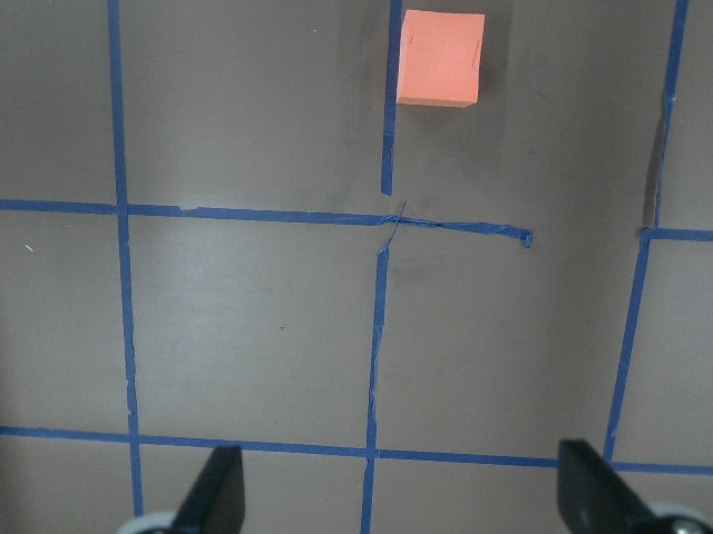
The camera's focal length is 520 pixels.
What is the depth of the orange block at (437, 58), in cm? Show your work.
True size ≈ 5.9 cm
Opposite edges: (400, 55), (479, 62)
Size in the image = √((479 - 400)² + (62 - 55)²) = 79 px
Depth = focal length · true size / size in the image = 520 · 5.9 / 79 = 38.8 cm
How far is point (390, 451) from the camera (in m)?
0.525
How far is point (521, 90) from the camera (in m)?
0.443
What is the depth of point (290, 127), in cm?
45.7
